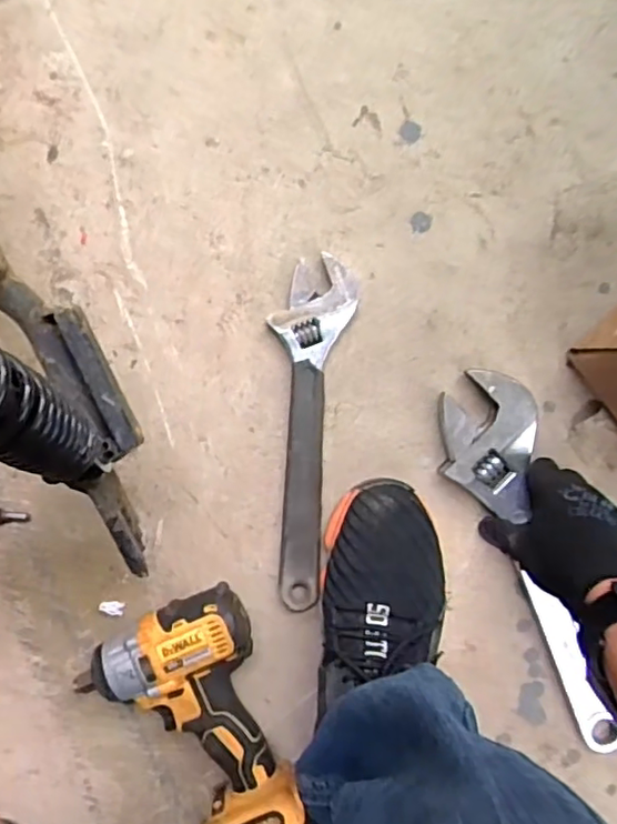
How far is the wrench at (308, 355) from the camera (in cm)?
54.2
